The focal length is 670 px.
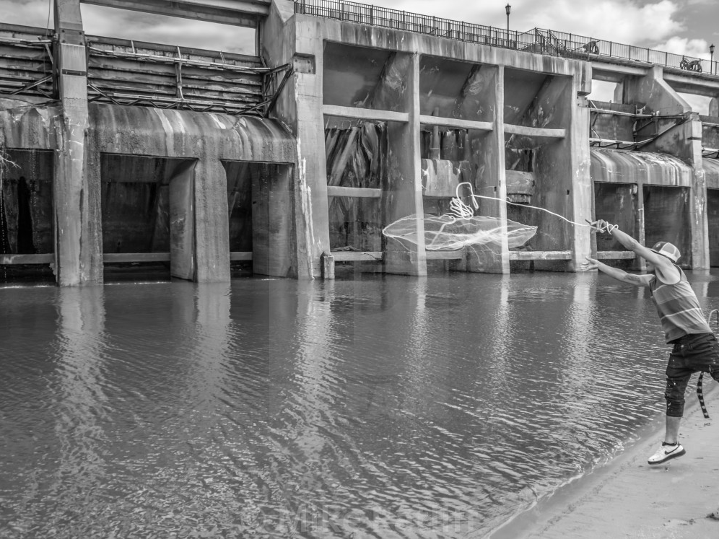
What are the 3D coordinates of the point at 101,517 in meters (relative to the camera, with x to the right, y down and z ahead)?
(-1.35, 1.30, 3.48)

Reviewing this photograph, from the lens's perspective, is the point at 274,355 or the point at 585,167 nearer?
the point at 274,355

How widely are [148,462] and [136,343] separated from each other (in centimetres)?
453

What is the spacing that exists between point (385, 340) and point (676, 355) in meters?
4.71

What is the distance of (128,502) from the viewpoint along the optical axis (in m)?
3.66

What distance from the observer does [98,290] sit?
1574 cm

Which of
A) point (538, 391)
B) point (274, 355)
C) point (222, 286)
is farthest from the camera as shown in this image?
point (222, 286)

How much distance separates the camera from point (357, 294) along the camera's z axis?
15.7m

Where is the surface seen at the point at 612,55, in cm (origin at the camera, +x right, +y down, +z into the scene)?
(1158, -982, 3056)

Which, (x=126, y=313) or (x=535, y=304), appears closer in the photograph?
(x=126, y=313)

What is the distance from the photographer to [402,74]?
22.4 metres

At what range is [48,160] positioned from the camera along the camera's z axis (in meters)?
20.0

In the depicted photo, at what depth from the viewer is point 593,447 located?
15.3 ft

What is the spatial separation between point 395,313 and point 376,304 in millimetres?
1585

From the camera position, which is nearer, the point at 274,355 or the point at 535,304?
the point at 274,355

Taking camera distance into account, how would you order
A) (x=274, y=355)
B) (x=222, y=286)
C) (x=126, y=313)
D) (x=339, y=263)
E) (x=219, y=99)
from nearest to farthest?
(x=274, y=355) < (x=126, y=313) < (x=222, y=286) < (x=219, y=99) < (x=339, y=263)

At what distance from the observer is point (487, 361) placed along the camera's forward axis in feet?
25.1

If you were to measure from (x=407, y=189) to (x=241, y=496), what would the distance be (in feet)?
60.7

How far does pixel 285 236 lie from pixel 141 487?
16408 millimetres

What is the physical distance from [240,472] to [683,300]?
3.28m

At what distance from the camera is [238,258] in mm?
21672

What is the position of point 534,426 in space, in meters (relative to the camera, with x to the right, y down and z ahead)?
(1.34, 1.21, 5.11)

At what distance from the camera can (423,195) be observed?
22.9 m
